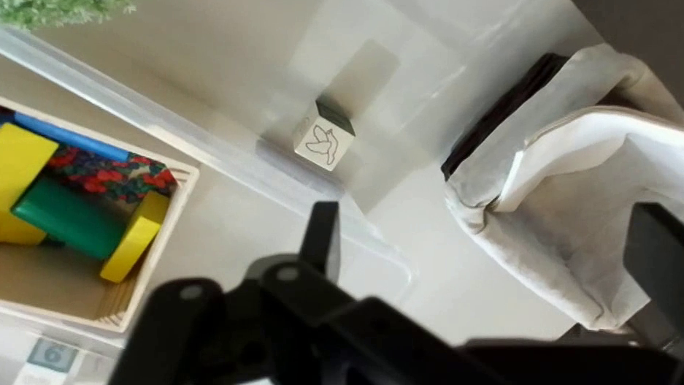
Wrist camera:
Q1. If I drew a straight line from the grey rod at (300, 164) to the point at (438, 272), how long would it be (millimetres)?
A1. Around 167 mm, point to point.

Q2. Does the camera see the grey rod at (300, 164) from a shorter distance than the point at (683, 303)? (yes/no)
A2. No

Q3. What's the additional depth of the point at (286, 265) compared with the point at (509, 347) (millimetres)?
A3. The gap is 23 mm.

